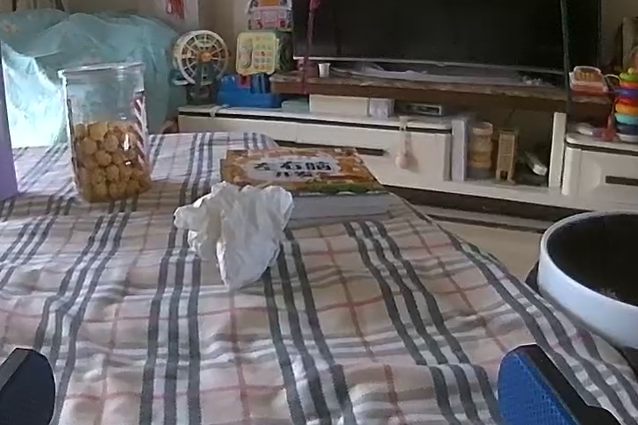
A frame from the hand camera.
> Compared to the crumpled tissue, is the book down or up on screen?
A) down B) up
B)
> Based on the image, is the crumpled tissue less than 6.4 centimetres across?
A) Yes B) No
B)
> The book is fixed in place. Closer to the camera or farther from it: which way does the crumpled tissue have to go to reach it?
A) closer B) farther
B)
